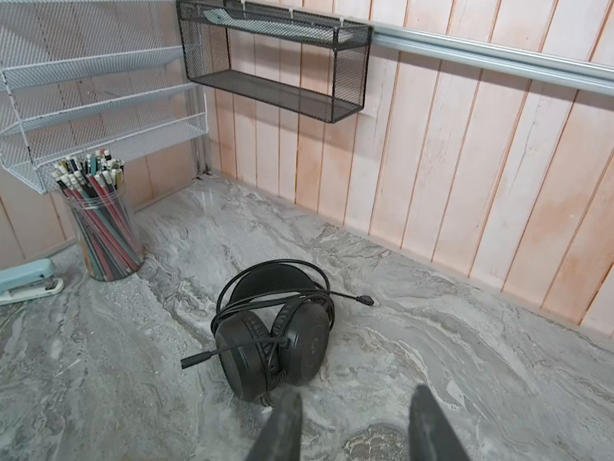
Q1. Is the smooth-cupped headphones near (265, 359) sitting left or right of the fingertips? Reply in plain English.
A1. Left, no doubt.

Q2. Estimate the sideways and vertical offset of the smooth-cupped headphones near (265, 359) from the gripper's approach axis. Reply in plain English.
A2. It's 9.8 centimeters left and 26.1 centimeters down.

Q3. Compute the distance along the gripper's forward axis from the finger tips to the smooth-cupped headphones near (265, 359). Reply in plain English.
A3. Around 23.9 centimeters forward.

